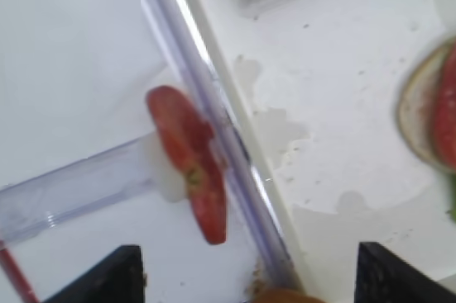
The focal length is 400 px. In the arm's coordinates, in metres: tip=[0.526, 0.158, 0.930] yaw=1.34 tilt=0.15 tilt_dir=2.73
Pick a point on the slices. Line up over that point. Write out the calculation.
Slices: pixel (189, 166)
Spot straight below the gripper: (240, 171)
Offset right in the picture ≈ -0.028 m
Offset up in the picture ≈ 0.014 m
Picture right, in the arm's axes = (cos(yaw), sin(yaw)) = (cos(1.34), sin(1.34)) = (0.229, 0.973)
Picture up, in the arm's axes = (-sin(yaw), cos(yaw)) = (-0.973, 0.229)
Move = offset right × picture right + offset up × picture up = -0.028 × (0.229, 0.973) + 0.014 × (-0.973, 0.229) = (-0.020, -0.024) m
Goal = tip + move = (0.526, 0.158) + (-0.020, -0.024) = (0.506, 0.134) m
Length of the move = √((-0.020)² + (-0.024)²) = 0.031 m
Lined up to begin with (within 0.02 m)? 0.031 ≥ 0.02, so no
